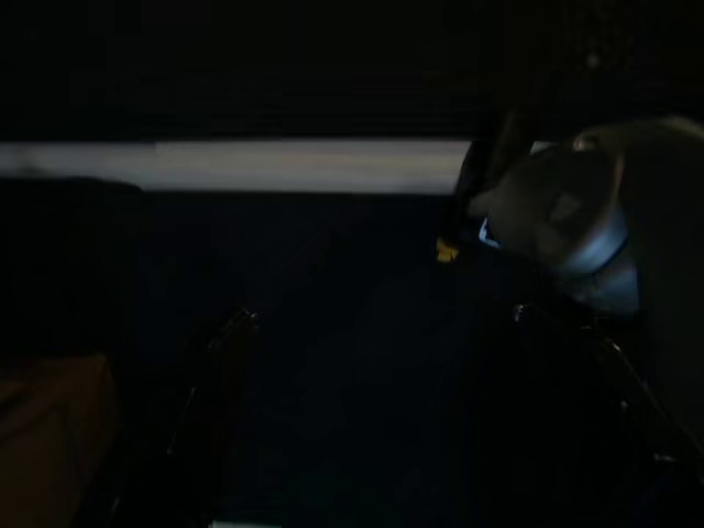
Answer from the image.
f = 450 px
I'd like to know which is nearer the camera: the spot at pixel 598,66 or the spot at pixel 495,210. Measured from the camera, the closer of the spot at pixel 598,66 and the spot at pixel 495,210 is the spot at pixel 495,210.
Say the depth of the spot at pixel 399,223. Relative to the camera, the spot at pixel 399,223 sits at a depth of 58.3cm.
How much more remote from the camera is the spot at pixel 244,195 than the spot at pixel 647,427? Compared with the spot at pixel 647,427, the spot at pixel 244,195 is farther from the lens by 51.6cm.
